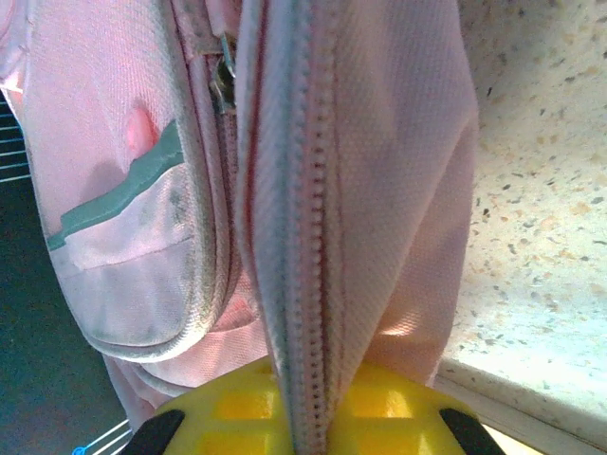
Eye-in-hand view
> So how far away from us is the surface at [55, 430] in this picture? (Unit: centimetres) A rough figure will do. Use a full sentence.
The depth of the surface at [55, 430] is 56 cm.
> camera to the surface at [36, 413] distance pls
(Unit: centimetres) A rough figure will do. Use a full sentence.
The surface at [36, 413] lies at roughly 55 cm from the camera.
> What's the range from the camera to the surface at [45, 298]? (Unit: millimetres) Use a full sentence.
Relative to the camera, the surface at [45, 298] sits at a depth of 564 mm.
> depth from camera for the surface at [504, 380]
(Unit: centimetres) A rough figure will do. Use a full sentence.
In camera coordinates, the surface at [504, 380] has a depth of 14 cm.
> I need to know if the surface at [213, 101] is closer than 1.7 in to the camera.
No
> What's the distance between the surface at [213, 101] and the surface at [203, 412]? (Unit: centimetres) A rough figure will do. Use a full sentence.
As the crow flies, the surface at [213, 101] to the surface at [203, 412] is 7 cm.
